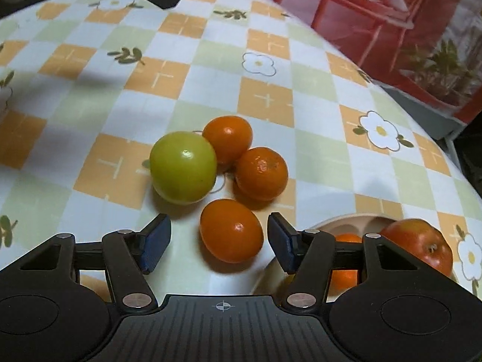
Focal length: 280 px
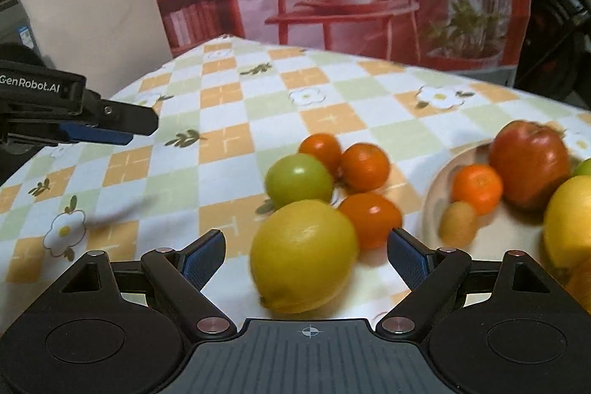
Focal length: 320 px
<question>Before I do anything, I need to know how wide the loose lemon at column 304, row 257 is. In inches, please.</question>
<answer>about 2.4 inches</answer>
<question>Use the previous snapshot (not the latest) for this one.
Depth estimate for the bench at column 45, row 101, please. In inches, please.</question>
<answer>about 9.0 inches</answer>
